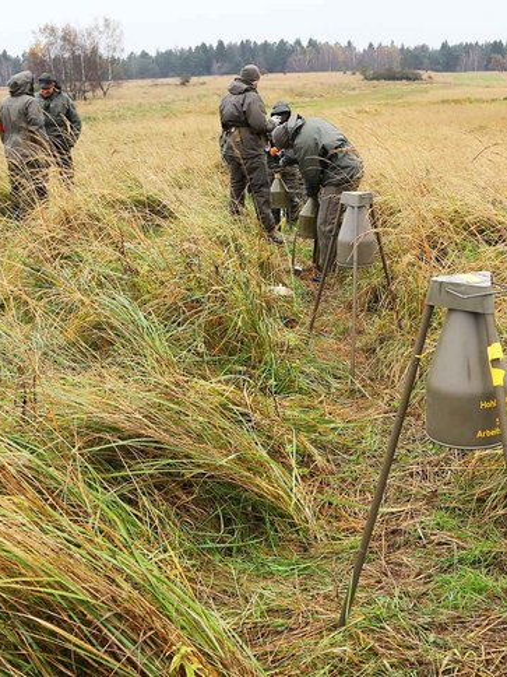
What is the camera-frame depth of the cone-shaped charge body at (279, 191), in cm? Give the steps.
Edges: (278, 173), (280, 209)
Real size across the line of sight: about 36.2 cm
Apparent size = sqrt((280 - 278)^2 + (209 - 173)^2) = 36 px
Focal length: about 740 px
Distance from the camera = focal length * real size / apparent size = 740 * 36.2 / 36 = 744.1 cm
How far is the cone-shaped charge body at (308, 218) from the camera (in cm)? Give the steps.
Edges: (308, 197), (306, 239)
Real size across the line of sight: about 34.1 cm
Apparent size = sqrt((308 - 306)^2 + (239 - 197)^2) = 42 px
Distance from the camera = focal length * real size / apparent size = 740 * 34.1 / 42 = 600.8 cm
